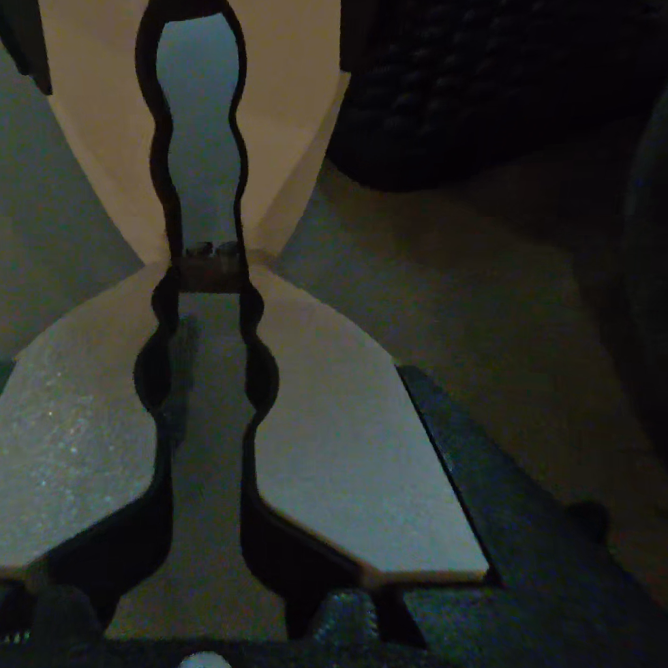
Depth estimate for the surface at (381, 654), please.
It's about 5.5 cm away.
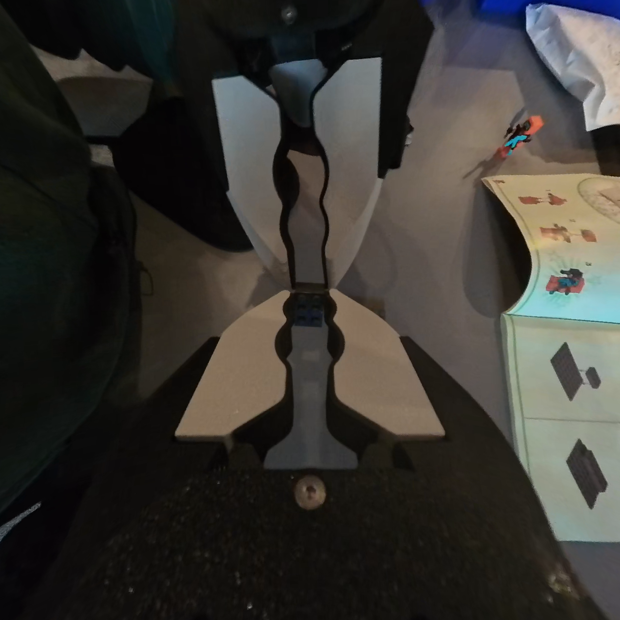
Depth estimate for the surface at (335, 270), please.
It's about 12.8 cm away.
